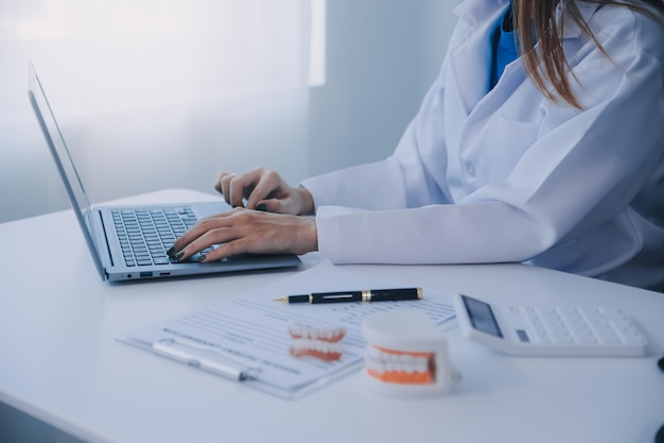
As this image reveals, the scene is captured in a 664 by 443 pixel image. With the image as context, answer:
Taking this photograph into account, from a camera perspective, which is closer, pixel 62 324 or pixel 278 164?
pixel 62 324

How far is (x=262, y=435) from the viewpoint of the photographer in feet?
2.30

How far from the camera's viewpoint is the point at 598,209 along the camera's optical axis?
122 cm

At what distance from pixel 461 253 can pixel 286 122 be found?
166cm

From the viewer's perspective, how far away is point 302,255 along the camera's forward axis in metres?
1.20

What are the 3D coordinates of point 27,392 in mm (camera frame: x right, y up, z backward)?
(-269, -150, -780)

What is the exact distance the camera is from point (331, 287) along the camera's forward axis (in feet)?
3.44

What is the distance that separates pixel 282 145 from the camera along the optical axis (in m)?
2.76

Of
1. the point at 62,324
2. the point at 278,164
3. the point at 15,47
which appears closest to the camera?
the point at 62,324

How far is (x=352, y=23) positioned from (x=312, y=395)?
230cm

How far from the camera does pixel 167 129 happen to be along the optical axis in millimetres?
2373

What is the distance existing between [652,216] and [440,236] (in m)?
0.40

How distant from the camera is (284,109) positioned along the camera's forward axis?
273 centimetres

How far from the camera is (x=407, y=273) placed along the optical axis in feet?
3.67

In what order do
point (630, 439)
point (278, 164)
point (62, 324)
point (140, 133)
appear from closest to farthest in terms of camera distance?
point (630, 439) < point (62, 324) < point (140, 133) < point (278, 164)

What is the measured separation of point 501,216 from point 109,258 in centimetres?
51

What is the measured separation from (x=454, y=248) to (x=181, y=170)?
56.6 inches

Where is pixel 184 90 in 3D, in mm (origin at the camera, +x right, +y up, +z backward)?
(-397, 350, -2375)

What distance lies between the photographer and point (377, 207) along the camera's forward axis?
1540 mm

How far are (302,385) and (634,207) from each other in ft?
2.46

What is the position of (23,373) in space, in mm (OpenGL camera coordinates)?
(-287, -141, -824)

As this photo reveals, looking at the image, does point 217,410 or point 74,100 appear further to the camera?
point 74,100
